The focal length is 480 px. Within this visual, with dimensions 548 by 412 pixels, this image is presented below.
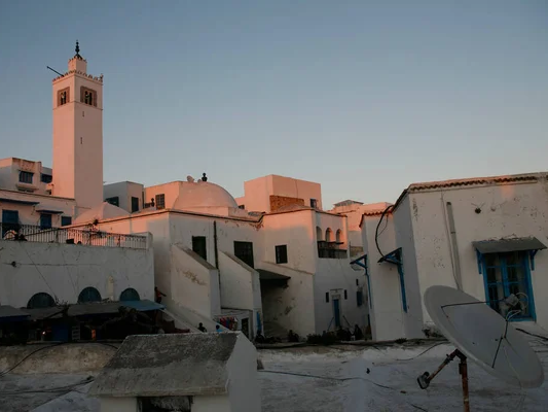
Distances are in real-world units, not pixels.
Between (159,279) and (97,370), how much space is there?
524 inches

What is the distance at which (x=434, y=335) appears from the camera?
416 inches

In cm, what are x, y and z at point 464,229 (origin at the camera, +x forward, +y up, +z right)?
(1114, -54, 440)

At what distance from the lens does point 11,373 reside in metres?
8.98

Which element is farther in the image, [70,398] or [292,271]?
[292,271]

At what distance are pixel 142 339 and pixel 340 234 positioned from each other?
25648mm

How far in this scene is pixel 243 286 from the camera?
23189 mm

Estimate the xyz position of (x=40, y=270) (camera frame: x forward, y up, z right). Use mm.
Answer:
(15777, -2124, -7710)

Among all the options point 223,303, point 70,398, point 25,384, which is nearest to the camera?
point 70,398

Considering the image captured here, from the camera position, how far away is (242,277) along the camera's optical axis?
2330 cm

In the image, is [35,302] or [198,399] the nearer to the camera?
[198,399]

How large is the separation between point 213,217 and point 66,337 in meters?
10.2

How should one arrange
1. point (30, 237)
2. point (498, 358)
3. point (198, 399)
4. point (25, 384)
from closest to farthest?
point (198, 399) < point (498, 358) < point (25, 384) < point (30, 237)

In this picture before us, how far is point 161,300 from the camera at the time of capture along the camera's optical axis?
70.8 feet

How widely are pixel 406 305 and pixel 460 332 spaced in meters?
9.47

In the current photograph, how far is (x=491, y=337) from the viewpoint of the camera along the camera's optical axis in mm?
5258

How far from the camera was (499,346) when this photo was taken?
5082mm

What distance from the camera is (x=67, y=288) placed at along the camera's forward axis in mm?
16603

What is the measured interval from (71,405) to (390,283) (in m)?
11.9

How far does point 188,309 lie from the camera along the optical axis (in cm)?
2104

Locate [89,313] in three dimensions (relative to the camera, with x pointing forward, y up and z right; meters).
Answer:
(15.33, -3.45, -5.90)

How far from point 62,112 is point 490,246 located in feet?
112

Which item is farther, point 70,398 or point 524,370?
point 70,398
